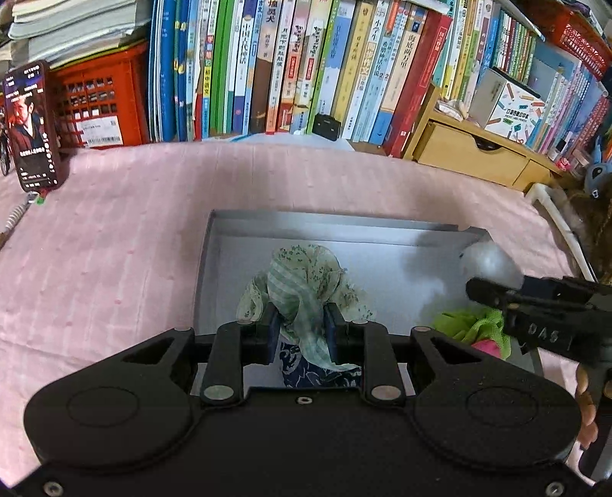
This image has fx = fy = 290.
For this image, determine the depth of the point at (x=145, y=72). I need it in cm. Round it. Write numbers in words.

twenty-five centimetres

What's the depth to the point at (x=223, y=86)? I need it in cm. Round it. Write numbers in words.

thirty-one centimetres

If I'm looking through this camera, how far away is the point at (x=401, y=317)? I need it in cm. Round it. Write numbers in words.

twenty-three centimetres

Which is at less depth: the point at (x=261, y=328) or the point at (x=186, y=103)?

the point at (x=261, y=328)

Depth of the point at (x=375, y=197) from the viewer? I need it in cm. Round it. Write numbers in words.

thirty-three centimetres

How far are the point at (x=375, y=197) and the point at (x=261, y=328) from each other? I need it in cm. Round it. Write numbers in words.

twenty-six centimetres

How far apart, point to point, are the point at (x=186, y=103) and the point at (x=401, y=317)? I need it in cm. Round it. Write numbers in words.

thirty-four centimetres

